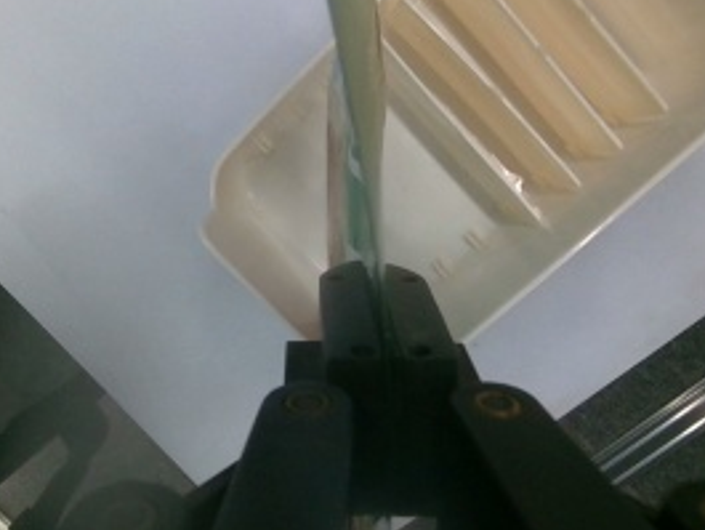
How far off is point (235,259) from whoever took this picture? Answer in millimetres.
271 mm.
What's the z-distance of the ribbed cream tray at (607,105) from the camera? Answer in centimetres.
31.5 cm.
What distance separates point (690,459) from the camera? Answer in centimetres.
116.4 cm.
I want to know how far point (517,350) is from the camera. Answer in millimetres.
369 mm.
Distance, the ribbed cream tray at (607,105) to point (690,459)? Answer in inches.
43.4 in.
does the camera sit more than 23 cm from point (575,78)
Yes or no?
Yes.
